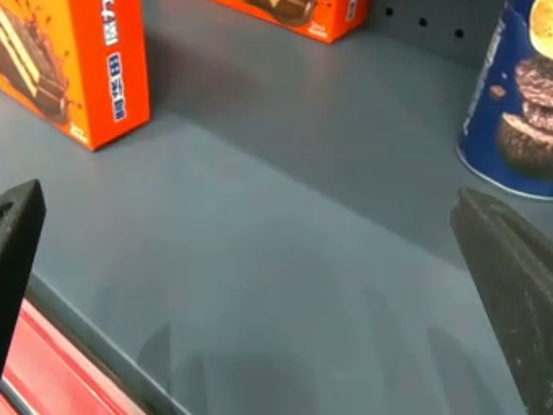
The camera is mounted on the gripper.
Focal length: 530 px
### What is the distance between the camera and the grey shelf at (x=264, y=298)? Tell me briefly.
Looks like 9.1 inches.

### Is pixel (x=93, y=8) in front of pixel (x=400, y=391), as seen from the camera?
nope

### What distance separates the grey shelf at (x=264, y=298) from pixel (x=33, y=215)? Tell me briefly.
I get 5.3 inches.

